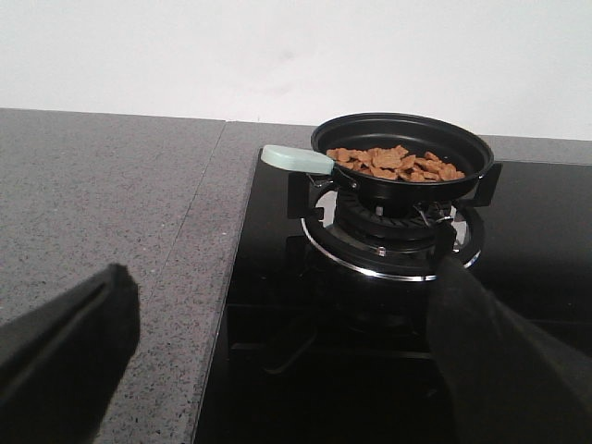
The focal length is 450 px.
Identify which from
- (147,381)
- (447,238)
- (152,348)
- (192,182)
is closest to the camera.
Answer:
(147,381)

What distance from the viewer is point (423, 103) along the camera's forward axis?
0.673 m

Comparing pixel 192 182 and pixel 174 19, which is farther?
pixel 174 19

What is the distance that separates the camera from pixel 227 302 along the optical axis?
0.359 meters

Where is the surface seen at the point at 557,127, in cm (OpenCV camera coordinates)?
(39.2, -11.2, 68.9)

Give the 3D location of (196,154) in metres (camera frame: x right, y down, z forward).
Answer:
(-0.130, -0.061, 0.590)

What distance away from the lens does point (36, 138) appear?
1.990 feet

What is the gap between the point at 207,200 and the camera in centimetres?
49.6

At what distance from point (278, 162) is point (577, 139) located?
0.580 metres

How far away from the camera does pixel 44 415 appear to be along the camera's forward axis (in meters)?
0.070

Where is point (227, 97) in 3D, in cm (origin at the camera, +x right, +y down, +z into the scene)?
(-10.4, -15.5, 67.6)

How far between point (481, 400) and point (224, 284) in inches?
12.36

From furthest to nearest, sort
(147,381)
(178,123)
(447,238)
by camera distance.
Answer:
(178,123) > (447,238) > (147,381)

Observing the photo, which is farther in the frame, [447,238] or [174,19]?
[174,19]

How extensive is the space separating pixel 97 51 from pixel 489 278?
0.583m

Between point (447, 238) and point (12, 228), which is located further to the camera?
point (12, 228)

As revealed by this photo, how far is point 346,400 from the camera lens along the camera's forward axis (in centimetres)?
28.9

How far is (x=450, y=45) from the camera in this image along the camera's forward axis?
0.630 metres

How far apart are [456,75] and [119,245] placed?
1.655 ft

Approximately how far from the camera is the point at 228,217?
1.536 feet

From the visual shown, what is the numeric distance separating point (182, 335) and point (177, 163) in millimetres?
283

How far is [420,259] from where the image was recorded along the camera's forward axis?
394mm

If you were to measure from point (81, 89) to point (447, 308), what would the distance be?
69.7 centimetres
